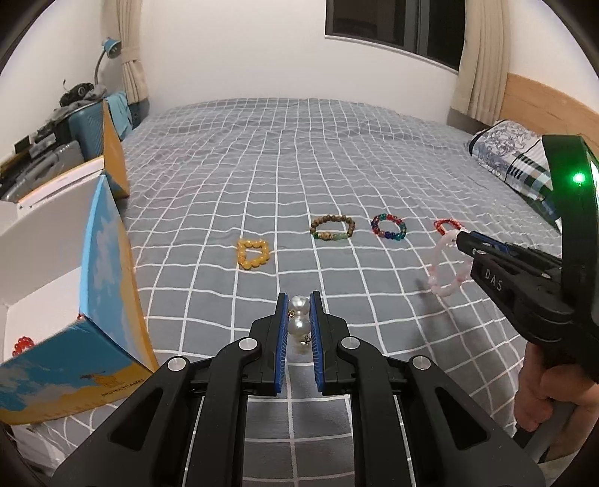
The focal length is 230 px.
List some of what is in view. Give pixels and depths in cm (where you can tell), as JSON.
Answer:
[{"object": "pearl bracelet", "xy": [298, 325]}, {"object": "open box", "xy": [45, 292]}, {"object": "checked bed", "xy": [337, 157], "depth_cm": 59.2}]

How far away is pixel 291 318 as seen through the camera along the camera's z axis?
0.380 feet

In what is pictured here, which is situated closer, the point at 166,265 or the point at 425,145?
the point at 166,265

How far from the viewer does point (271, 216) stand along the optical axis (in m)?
0.348

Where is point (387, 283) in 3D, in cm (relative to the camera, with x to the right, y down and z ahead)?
(10.9, 4.4, 26.2)

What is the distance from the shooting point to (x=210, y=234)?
0.306m

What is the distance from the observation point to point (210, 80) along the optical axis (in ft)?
2.935

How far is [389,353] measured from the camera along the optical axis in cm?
19.6

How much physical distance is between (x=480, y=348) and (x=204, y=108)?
125.7 centimetres

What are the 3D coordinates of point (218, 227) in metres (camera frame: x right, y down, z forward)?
(-0.115, -0.028, 0.320)

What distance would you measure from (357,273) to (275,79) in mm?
1102

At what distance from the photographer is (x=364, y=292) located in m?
0.250

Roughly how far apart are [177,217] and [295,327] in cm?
30.8

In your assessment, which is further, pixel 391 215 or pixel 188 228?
pixel 391 215

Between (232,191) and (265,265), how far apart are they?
192 mm

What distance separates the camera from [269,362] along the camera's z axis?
0.227 ft

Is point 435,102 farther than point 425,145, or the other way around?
point 435,102

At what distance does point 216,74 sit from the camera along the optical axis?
2.880 feet
